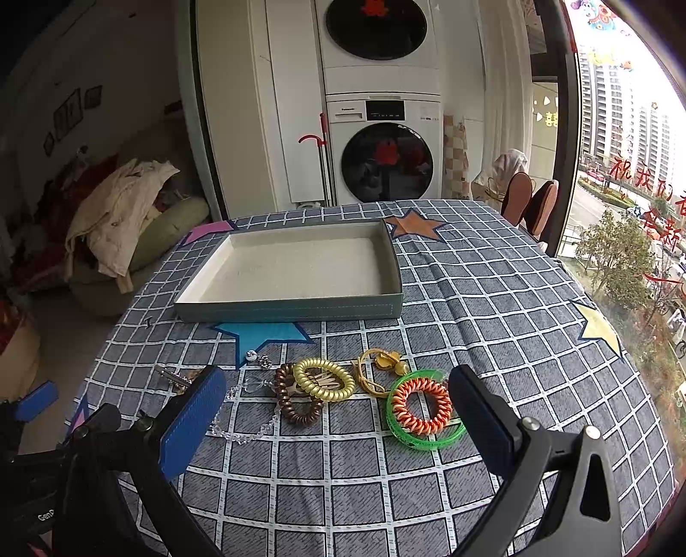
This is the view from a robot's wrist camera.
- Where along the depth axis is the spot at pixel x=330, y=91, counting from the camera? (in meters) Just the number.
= 1.044
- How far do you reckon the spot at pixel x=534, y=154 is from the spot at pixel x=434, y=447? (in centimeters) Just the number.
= 194.0
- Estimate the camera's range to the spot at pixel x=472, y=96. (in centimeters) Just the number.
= 107.8
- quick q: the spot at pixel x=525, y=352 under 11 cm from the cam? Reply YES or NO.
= NO
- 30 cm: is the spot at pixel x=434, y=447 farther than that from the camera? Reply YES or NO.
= NO
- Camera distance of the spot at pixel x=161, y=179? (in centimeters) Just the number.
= 98.9
